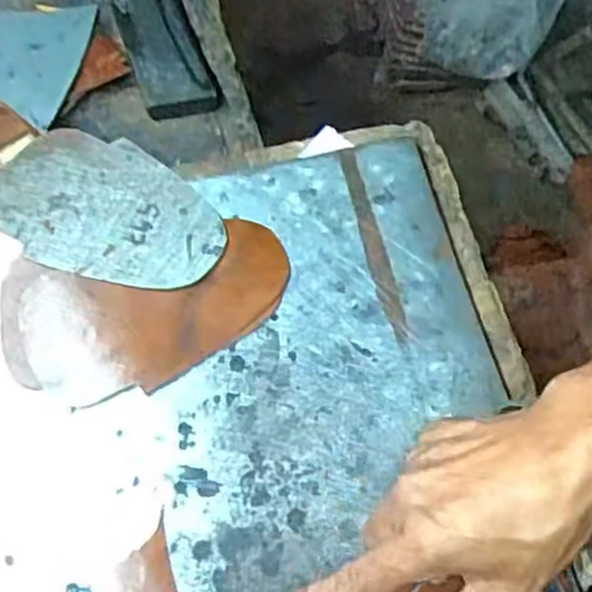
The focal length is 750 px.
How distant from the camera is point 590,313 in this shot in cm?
148.4

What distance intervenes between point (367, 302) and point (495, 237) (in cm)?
120.8

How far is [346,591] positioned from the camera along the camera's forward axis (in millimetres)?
339

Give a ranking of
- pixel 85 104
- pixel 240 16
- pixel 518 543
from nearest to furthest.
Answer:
pixel 518 543 → pixel 85 104 → pixel 240 16

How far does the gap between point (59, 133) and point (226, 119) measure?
0.390 ft

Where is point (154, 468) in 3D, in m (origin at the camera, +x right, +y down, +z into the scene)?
(-0.078, 0.095, 0.410)

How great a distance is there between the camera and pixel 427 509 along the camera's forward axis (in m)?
0.323

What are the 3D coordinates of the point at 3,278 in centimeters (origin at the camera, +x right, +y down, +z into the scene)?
(-17.8, -1.0, 46.3)

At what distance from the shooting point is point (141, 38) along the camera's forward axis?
58.8 centimetres

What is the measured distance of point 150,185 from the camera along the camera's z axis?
0.492 metres

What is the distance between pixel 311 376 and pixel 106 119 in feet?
0.855

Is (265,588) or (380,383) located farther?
(380,383)

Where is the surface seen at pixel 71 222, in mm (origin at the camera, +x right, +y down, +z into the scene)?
(-142, -46, 482)

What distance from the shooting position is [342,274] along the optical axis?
46.2 cm

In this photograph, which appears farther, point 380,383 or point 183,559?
point 380,383

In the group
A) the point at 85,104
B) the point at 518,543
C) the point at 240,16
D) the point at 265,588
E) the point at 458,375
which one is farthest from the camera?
the point at 240,16

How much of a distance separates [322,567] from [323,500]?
0.035 m

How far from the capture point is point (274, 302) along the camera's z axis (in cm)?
45.5

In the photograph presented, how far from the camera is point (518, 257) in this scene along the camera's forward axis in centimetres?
154.8

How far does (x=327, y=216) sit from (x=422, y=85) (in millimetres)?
1346

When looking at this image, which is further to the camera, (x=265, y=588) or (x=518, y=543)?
(x=265, y=588)

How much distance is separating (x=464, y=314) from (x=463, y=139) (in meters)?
1.384

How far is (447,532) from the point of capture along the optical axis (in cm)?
31.3
